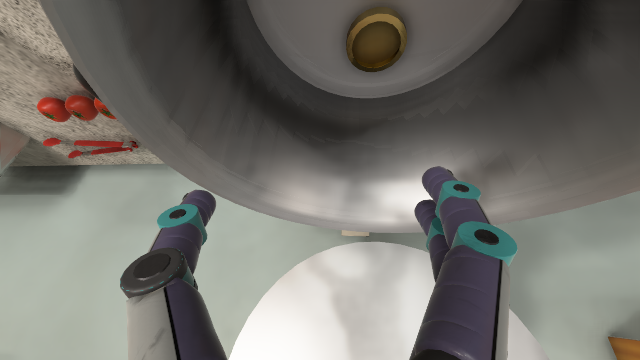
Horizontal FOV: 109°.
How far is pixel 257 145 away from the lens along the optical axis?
24.1cm

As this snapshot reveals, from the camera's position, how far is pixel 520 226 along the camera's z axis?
0.539 meters

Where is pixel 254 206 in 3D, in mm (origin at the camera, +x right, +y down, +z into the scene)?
(-65, 26, 229)

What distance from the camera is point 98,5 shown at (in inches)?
3.15

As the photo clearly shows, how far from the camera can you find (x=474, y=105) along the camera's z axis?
0.868 ft

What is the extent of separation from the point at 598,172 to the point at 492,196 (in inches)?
2.77

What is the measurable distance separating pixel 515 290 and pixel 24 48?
1.059m

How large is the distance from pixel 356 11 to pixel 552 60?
0.192 meters

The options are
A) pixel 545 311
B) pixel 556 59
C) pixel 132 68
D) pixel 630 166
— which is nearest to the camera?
pixel 132 68

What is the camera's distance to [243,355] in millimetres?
238

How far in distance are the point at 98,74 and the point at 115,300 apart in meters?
0.742

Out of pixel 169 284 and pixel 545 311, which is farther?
pixel 545 311

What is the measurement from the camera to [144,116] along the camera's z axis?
0.127m

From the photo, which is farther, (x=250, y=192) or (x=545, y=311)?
(x=545, y=311)

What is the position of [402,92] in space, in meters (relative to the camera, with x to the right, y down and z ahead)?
(0.124, -0.132, 0.346)

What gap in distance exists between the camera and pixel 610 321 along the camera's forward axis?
439mm

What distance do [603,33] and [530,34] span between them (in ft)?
0.234

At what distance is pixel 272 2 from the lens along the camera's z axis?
258 mm

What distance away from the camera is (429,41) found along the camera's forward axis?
0.284 m

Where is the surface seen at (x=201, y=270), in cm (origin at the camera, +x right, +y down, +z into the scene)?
(-30.7, 23.4, 59.4)

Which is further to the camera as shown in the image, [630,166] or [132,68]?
[630,166]

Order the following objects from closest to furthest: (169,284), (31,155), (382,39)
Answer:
(169,284)
(382,39)
(31,155)

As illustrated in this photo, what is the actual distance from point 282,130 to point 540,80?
0.256 metres
